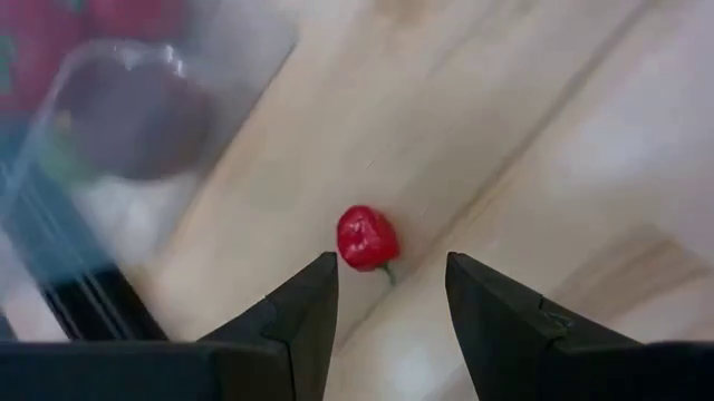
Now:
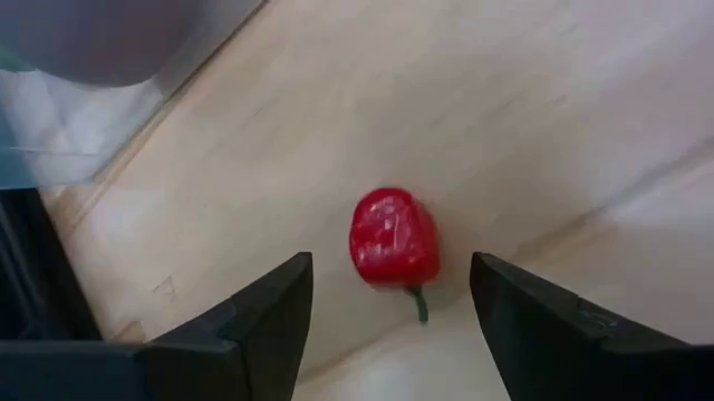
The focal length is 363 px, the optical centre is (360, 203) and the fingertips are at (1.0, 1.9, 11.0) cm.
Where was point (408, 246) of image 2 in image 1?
[375, 240]
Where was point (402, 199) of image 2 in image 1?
[364, 212]
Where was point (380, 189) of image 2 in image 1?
[352, 208]
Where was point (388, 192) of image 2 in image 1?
[357, 208]
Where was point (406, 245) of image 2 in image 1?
[374, 240]
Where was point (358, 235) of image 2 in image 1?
[342, 239]
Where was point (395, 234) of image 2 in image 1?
[365, 235]
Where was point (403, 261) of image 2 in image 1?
[373, 250]
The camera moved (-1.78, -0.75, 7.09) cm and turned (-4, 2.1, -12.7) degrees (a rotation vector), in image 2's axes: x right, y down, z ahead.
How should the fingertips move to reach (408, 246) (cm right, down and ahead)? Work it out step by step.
Match in image 1: (375, 240)
Lens distortion: small
Corrected for the turn = (375, 240) rotated by (4, -2.1, 12.7) degrees = (356, 216)
Shift in x = 356 - 408 = -52 px
Pixels from centre = 356 - 360 = -4 px
Depth = (focal length * move right - pixels from centre * move ahead) / shift = (363 * (-1.78) - (-4) * 7.09) / (-52) = (-646.14 - (-28.36)) / (-52) = -617.78 / (-52) = 11.9 cm
Right of the camera = (x - centre x) * depth / focal length = (408 - 360) * 11.9 / 363 = 1.6 cm
Down from the camera = (y - centre y) * depth / focal length = (246 - 203) * 11.9 / 363 = 1.4 cm
Offset = (right, down, depth) - fingertips = (1.6, 1.4, 11.9) - (1.0, 1.9, 11.0) = (0.6, -0.5, 0.9) cm
Would closing now pinch that exact spot? maybe
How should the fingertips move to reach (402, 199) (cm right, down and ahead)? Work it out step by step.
Match in image 1: (364, 212)
Lens distortion: small
Corrected for the turn = (364, 212) rotated by (4, -2.1, 12.7) degrees = (352, 186)
Shift in x = 352 - 402 = -50 px
Pixels from centre = 352 - 360 = -8 px
Depth = (focal length * move right - pixels from centre * move ahead) / shift = (363 * (-1.78) - (-8) * 7.09) / (-50) = (-646.14 - (-56.72)) / (-50) = -589.42 / (-50) = 11.8 cm
Right of the camera = (x - centre x) * depth / focal length = (402 - 360) * 11.8 / 363 = 1.4 cm
Down from the camera = (y - centre y) * depth / focal length = (199 - 203) * 11.8 / 363 = -0.1 cm
Offset = (right, down, depth) - fingertips = (1.4, -0.1, 11.8) - (1.0, 1.9, 11.0) = (0.4, -2.0, 0.8) cm
Would closing now pinch that exact spot? maybe
